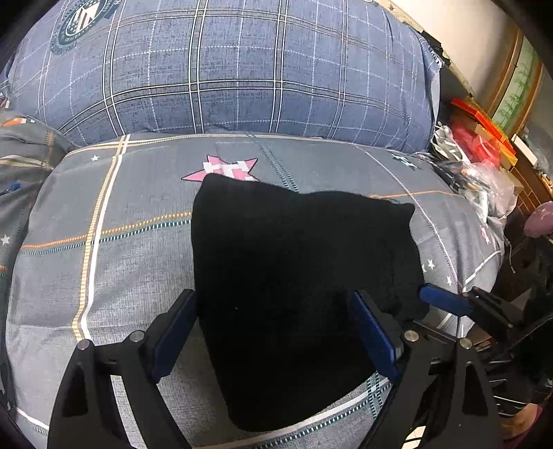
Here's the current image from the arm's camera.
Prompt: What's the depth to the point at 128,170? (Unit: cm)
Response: 22.7 centimetres.

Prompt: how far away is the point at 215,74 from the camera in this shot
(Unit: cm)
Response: 28.3 centimetres.

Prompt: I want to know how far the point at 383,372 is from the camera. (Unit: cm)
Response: 6.3 centimetres.

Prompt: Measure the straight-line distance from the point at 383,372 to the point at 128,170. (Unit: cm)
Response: 32.2 centimetres.

